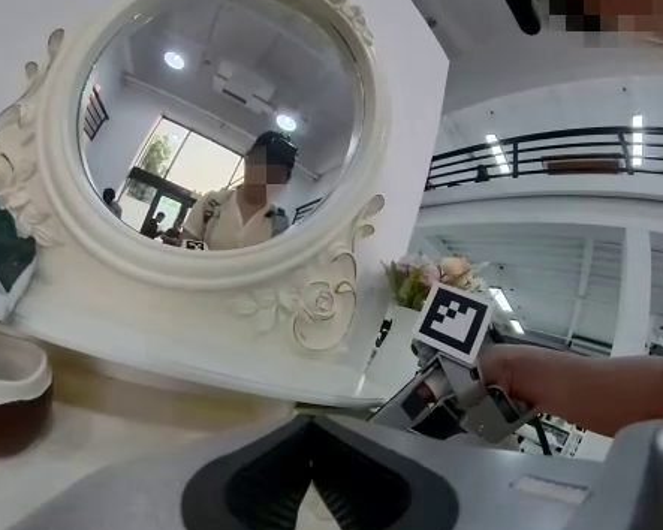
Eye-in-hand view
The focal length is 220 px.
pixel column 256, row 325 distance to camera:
11.9 inches
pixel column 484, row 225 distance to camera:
82.0 inches
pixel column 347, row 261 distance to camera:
15.5 inches
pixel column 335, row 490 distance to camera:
2.7 inches
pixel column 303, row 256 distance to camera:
13.1 inches
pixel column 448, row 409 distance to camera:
7.8 inches
